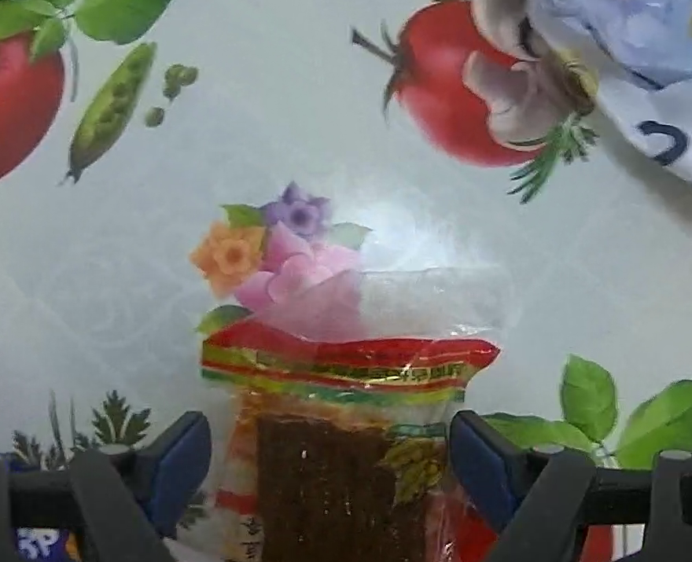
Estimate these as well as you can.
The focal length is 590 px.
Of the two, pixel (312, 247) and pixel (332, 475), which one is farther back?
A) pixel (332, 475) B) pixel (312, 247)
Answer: B
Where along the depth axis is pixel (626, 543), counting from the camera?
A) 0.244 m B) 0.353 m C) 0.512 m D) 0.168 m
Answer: D
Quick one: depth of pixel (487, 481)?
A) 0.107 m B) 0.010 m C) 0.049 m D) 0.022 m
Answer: A
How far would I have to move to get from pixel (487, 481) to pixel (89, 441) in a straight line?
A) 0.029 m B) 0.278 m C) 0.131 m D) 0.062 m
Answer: C
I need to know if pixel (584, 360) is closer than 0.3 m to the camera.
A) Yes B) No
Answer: A
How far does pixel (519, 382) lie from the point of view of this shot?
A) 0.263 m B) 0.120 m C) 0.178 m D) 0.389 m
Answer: C
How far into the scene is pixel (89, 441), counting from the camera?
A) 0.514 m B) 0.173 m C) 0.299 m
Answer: B
